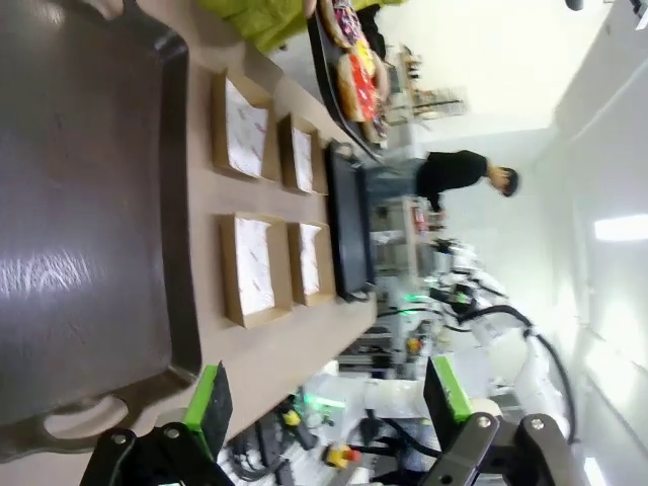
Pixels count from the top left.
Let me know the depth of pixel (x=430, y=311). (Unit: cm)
269.1 centimeters
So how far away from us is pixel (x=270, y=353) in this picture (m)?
0.538 meters
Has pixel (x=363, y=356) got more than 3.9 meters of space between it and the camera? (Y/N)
N
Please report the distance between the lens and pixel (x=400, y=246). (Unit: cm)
258.4 centimeters
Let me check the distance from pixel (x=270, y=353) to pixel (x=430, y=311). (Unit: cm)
235.5 centimeters
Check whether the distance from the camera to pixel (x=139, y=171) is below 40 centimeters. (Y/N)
Y
